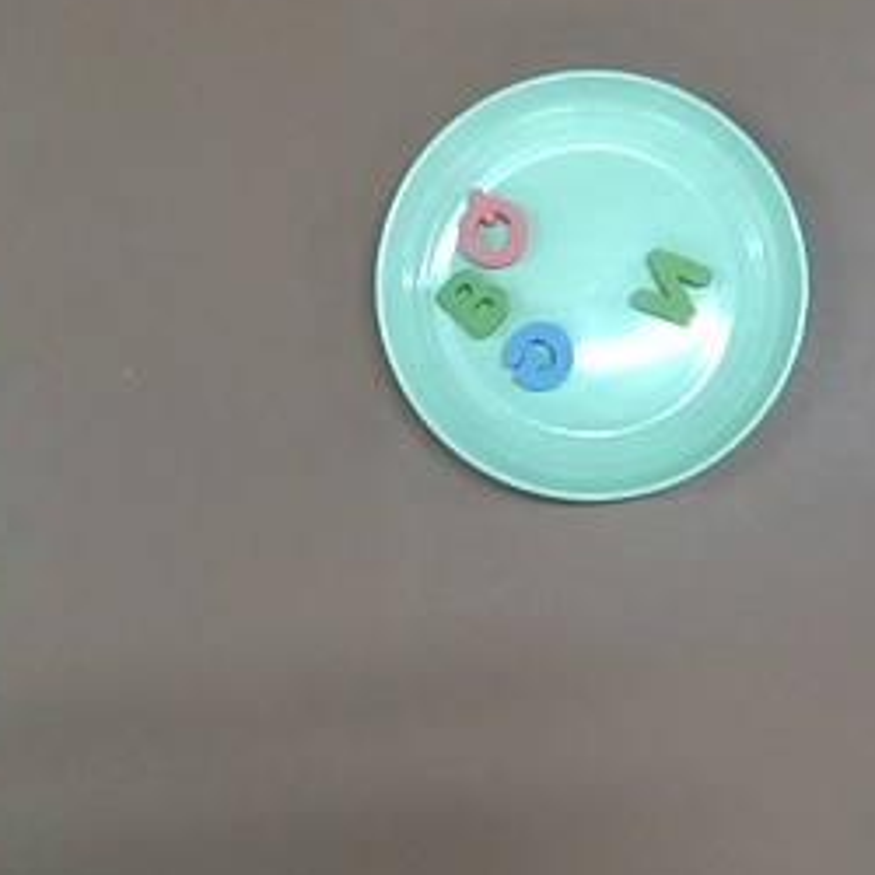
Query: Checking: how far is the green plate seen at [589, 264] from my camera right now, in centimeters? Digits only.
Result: 64.2
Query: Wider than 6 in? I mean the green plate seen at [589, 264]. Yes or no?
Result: Yes
